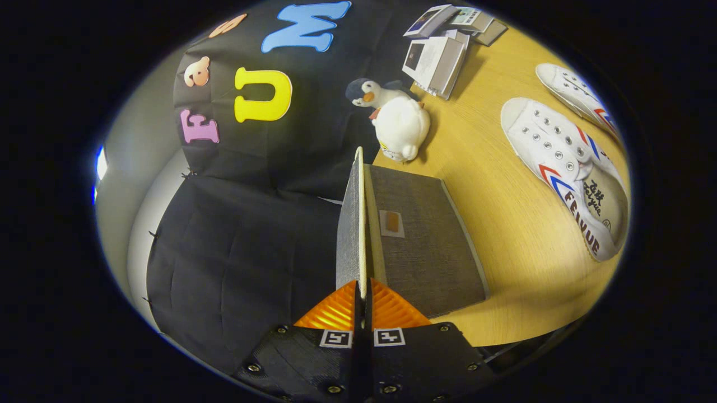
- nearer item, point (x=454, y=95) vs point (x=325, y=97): point (x=454, y=95)
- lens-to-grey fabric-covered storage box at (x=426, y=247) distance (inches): 8.3
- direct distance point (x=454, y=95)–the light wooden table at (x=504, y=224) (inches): 12.8
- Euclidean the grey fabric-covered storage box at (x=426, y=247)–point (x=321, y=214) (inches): 36.2
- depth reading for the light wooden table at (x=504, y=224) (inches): 8.0
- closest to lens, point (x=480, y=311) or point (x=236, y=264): point (x=480, y=311)
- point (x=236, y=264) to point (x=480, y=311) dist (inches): 38.6
